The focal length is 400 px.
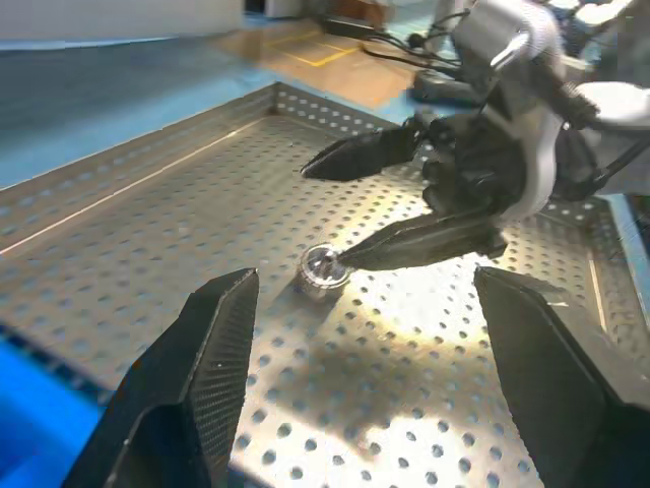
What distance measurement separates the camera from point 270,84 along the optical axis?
1.557 feet

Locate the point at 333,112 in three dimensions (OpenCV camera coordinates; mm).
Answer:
(10, -167, 478)

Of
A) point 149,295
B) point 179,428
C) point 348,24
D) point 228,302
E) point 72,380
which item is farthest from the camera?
point 348,24

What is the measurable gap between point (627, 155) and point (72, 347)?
0.979 feet

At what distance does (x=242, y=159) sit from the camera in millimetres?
387

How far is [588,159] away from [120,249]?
0.934 feet

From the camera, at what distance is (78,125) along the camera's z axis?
0.381 metres

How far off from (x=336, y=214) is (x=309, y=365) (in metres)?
0.159

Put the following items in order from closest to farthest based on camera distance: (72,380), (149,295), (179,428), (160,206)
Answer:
(179,428) < (72,380) < (149,295) < (160,206)

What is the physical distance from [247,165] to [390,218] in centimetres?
14.6

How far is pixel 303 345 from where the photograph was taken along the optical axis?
23.6 centimetres

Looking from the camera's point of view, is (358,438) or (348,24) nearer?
(358,438)

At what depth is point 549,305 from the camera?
74 millimetres

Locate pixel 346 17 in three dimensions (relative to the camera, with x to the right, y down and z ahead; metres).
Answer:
(0.052, -0.578, 0.967)

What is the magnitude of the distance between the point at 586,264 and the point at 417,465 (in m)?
0.264

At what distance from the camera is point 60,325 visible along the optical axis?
0.212m

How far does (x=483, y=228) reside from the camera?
208 mm

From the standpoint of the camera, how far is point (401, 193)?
40.1 cm

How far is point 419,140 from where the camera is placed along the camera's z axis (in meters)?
0.232

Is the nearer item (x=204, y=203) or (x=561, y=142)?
(x=561, y=142)

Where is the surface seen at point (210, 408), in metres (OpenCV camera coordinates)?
(-0.020, 0.028, 0.068)

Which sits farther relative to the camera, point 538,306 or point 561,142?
point 561,142

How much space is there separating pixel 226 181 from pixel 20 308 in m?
0.186
